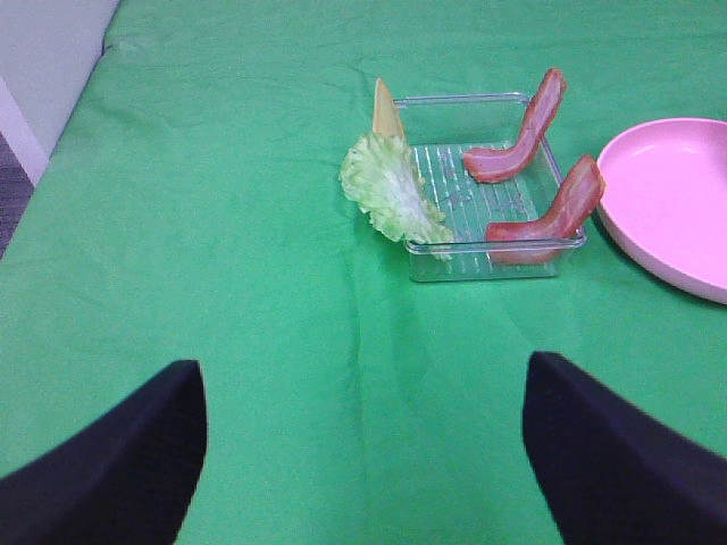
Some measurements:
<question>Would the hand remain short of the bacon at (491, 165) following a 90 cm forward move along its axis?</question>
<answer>nope</answer>
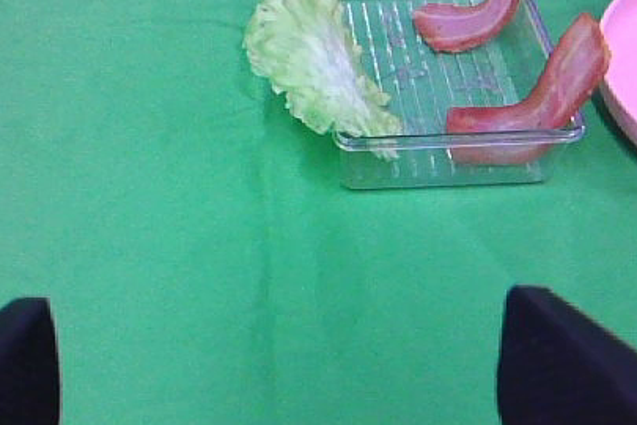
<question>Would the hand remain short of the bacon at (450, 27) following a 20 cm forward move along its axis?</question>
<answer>yep</answer>
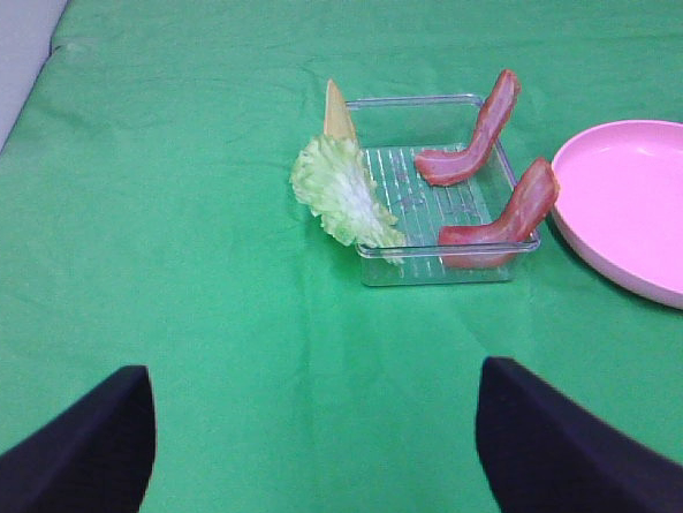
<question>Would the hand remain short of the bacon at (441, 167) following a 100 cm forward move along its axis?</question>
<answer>nope</answer>
